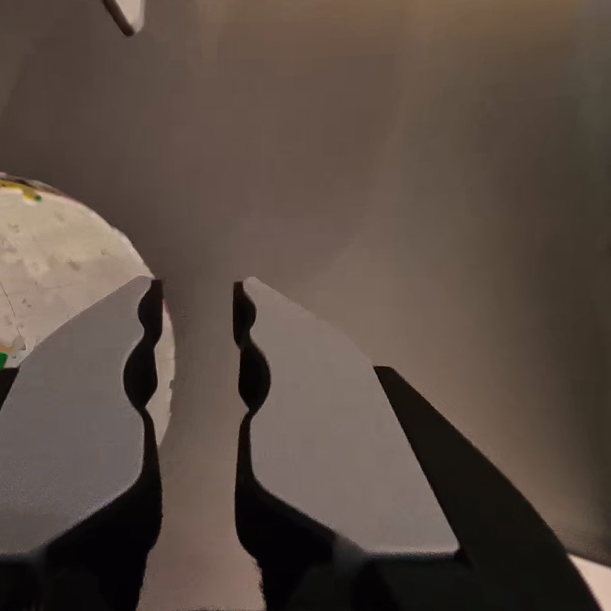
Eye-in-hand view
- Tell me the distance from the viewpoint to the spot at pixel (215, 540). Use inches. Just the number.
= 8.6
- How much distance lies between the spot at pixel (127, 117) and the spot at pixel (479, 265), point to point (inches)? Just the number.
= 8.0
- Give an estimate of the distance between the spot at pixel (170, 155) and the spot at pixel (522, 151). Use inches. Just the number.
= 7.5
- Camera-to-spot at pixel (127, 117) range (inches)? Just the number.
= 10.1
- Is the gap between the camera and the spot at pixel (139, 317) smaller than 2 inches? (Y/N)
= N
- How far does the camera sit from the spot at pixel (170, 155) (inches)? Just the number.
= 10.1
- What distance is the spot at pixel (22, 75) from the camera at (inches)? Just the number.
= 9.9
